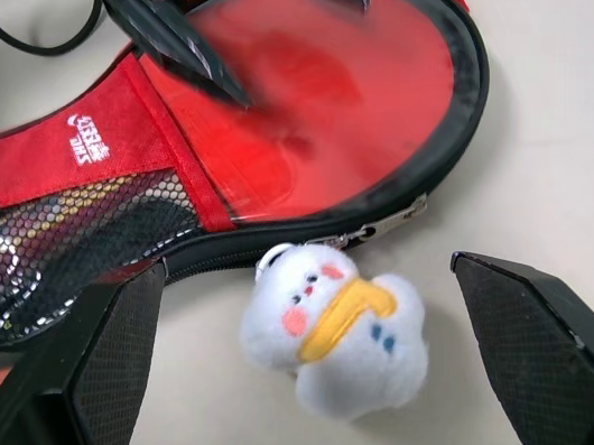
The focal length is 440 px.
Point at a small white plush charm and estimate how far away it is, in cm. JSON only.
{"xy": [341, 328], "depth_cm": 13.5}
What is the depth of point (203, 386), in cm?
17.3
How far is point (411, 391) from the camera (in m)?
0.142
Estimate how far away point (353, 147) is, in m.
0.193
